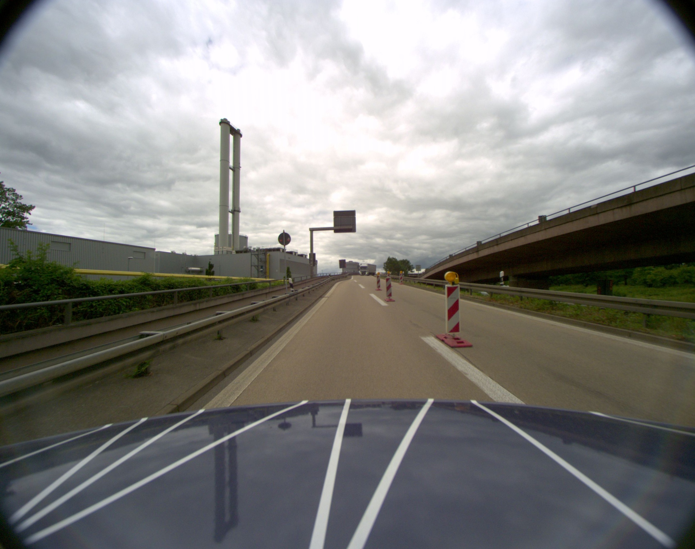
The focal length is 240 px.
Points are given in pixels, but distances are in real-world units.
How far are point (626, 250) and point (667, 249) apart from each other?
1.77m

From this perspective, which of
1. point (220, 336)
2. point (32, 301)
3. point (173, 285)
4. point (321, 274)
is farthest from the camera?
point (321, 274)

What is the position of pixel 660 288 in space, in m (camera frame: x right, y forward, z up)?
(56.72, 44.43, -2.13)

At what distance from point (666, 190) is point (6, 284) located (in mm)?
22471

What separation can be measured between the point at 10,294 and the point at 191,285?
18.1ft

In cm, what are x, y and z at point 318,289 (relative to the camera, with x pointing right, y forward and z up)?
(-271, 2205, -108)

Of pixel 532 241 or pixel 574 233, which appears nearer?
pixel 574 233

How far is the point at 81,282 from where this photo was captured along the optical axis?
20.4ft

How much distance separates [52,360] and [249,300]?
5.74 meters

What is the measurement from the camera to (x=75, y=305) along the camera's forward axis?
6.51 m

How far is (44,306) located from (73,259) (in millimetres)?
44793

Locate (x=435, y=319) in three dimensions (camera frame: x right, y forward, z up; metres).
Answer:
(3.03, 8.57, -1.47)

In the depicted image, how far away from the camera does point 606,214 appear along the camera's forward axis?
42.3ft

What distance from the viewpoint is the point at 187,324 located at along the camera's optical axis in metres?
5.77

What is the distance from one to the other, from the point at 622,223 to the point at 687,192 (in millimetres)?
2781

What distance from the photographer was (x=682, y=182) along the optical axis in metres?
10.3

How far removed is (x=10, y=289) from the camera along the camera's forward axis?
5.37 meters

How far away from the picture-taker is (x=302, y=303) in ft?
42.5

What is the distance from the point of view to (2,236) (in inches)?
1170

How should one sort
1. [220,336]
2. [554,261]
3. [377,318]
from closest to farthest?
1. [220,336]
2. [377,318]
3. [554,261]

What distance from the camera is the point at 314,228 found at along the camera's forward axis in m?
29.8

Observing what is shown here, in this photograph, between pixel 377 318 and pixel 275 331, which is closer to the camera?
pixel 275 331

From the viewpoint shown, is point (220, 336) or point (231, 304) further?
point (231, 304)
